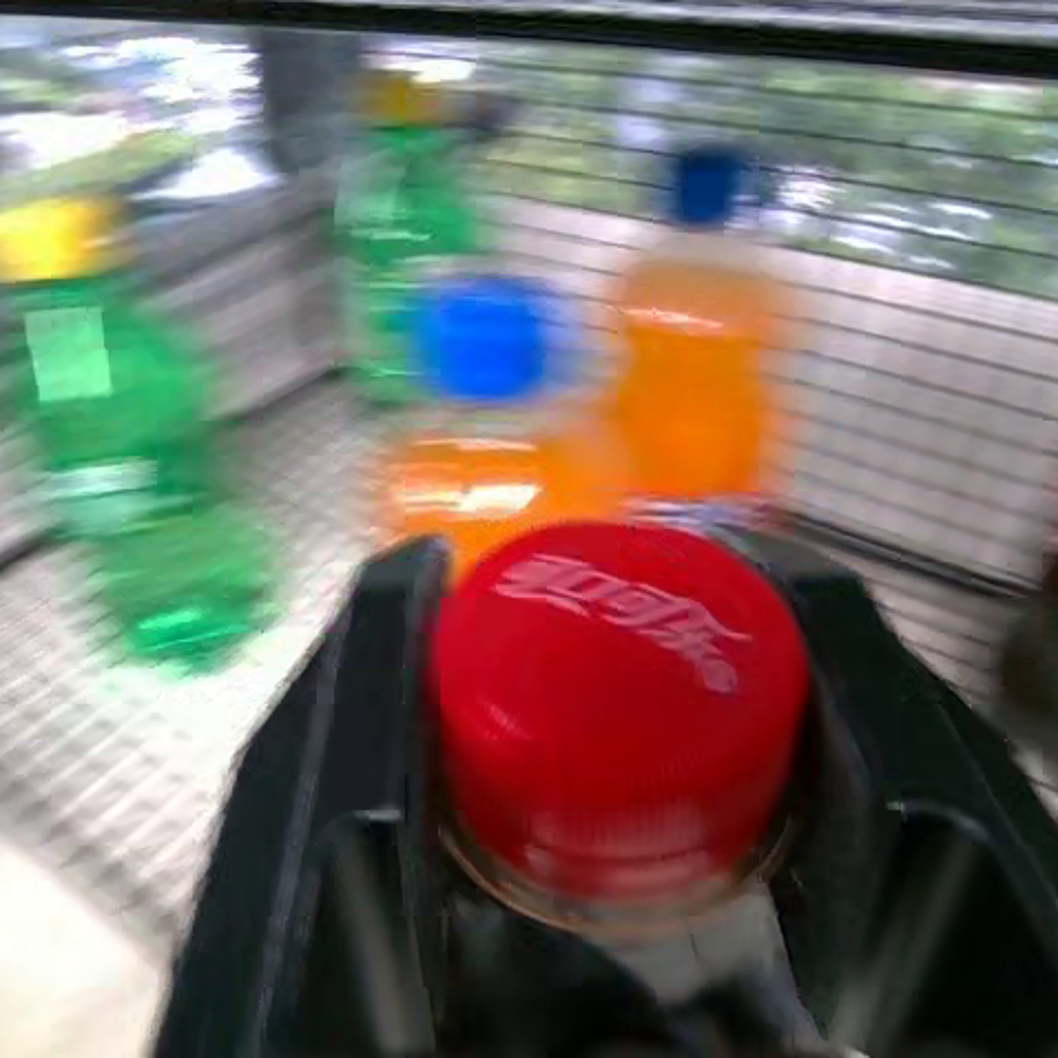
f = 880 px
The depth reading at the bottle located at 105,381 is 248 millimetres.
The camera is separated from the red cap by 65 millimetres.
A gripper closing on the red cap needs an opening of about 27 millimetres.
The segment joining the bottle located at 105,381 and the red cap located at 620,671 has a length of 221 millimetres.
